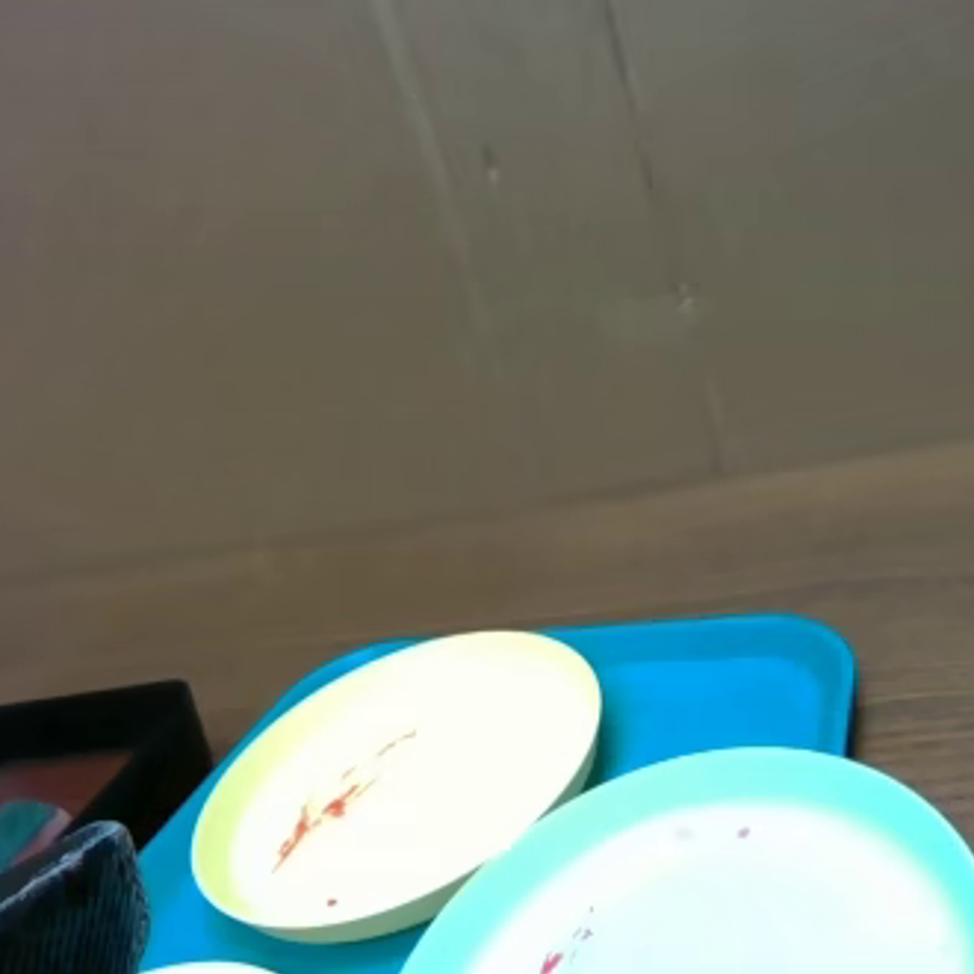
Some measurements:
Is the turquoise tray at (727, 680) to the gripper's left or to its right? right
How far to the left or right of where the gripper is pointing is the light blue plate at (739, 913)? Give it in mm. right: 45
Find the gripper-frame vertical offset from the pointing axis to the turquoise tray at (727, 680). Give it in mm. down: 169
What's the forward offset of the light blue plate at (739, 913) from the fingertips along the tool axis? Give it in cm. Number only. 15.8
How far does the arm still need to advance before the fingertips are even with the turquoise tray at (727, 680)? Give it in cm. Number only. 29.1
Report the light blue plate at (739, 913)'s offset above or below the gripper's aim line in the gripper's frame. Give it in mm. down: 171
